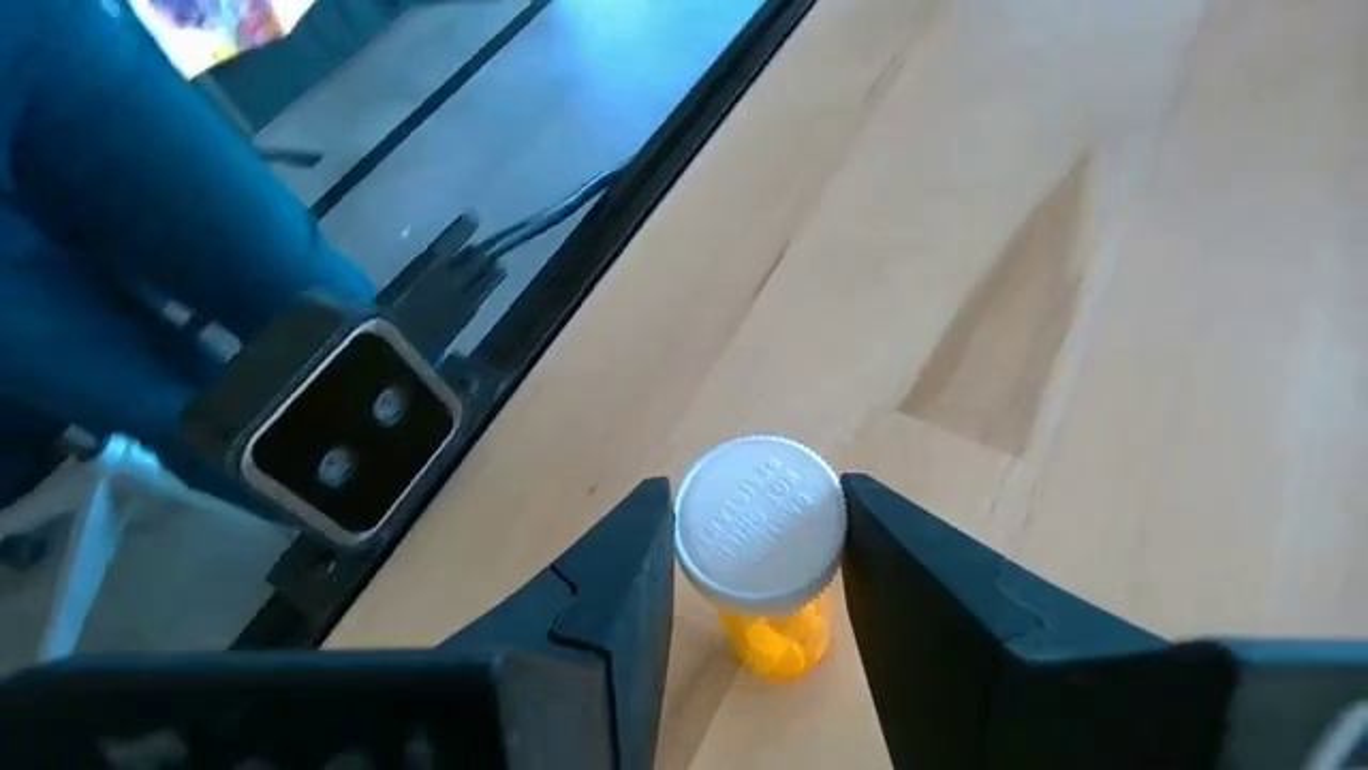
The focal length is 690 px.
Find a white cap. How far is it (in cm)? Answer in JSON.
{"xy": [757, 501], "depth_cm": 10.3}
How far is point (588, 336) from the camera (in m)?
0.212
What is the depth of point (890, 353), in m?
0.187
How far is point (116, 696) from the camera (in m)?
0.034
